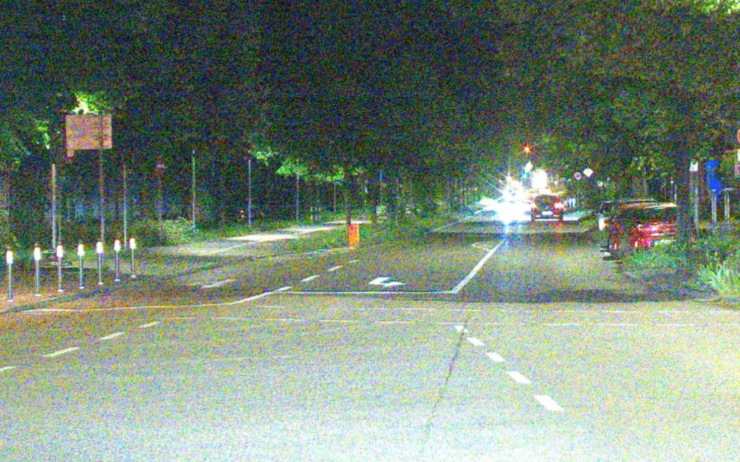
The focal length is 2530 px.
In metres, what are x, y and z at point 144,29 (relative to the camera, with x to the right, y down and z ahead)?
(-6.07, -5.39, 68.34)

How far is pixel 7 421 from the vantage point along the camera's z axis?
1719 centimetres

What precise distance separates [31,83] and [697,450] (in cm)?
4384

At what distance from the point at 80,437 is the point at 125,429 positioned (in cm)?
54

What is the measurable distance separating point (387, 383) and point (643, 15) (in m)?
19.7

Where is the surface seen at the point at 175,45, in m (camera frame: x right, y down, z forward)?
(-5.06, -4.81, 66.10)

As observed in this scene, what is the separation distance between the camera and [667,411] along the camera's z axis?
1865cm

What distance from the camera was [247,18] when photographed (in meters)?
71.0

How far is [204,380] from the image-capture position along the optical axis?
835 inches

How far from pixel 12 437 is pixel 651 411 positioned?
5.07m

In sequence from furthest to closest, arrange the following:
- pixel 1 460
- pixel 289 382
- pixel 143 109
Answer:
pixel 143 109
pixel 289 382
pixel 1 460

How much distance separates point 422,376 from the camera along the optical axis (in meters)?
22.2

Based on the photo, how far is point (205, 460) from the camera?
48.3 feet

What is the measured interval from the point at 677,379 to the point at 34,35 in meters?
38.9

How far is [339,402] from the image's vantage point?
1898 cm

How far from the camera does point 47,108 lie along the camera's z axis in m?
62.8

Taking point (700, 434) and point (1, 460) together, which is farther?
point (700, 434)

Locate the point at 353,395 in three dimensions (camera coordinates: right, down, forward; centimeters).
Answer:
(-13, 129, 1988)

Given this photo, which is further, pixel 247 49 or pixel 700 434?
pixel 247 49

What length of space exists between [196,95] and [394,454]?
52.3 meters

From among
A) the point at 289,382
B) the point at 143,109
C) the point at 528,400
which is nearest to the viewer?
the point at 528,400

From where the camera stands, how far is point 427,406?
18895mm

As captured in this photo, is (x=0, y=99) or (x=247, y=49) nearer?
(x=0, y=99)
